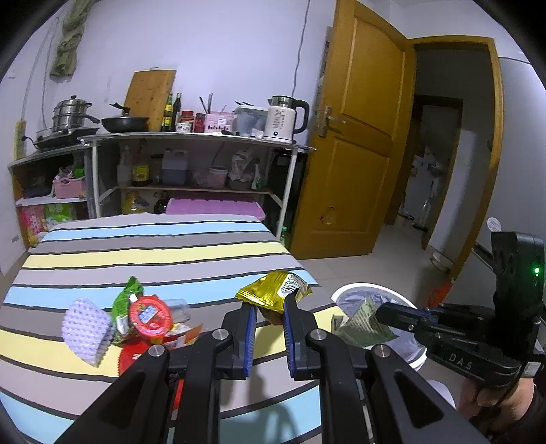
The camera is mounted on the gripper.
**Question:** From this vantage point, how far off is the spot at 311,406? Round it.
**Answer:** 0.16 m

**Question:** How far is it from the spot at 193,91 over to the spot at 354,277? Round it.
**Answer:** 1.62 m

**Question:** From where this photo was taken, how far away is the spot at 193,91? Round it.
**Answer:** 1.01 m

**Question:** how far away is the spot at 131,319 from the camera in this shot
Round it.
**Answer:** 0.16 m

